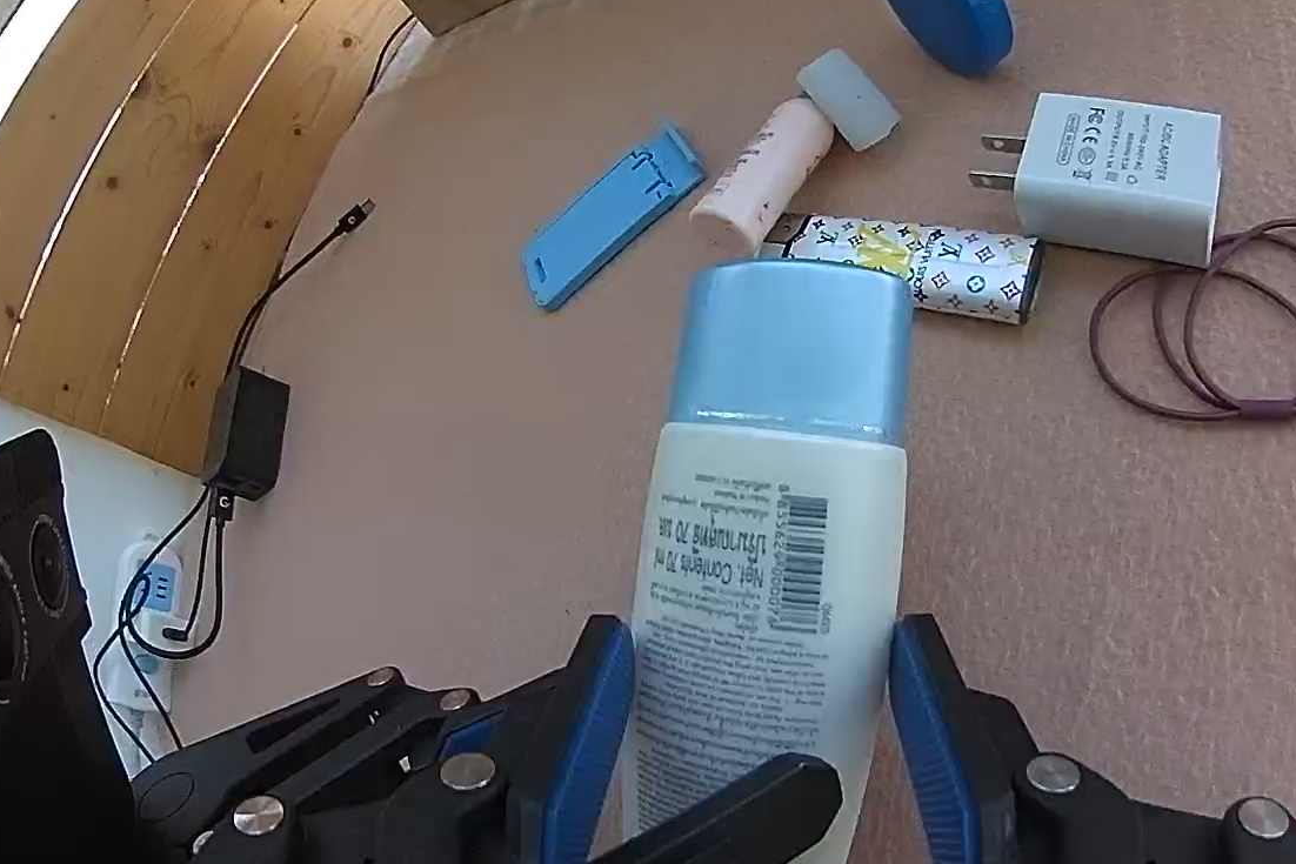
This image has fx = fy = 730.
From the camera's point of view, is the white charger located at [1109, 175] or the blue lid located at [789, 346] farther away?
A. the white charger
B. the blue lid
A. the white charger
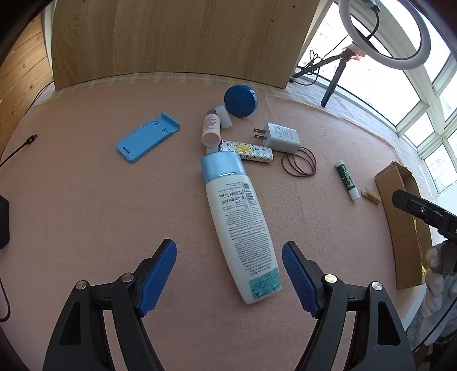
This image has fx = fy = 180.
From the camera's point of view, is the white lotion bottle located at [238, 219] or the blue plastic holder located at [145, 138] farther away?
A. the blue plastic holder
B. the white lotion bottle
A. the blue plastic holder
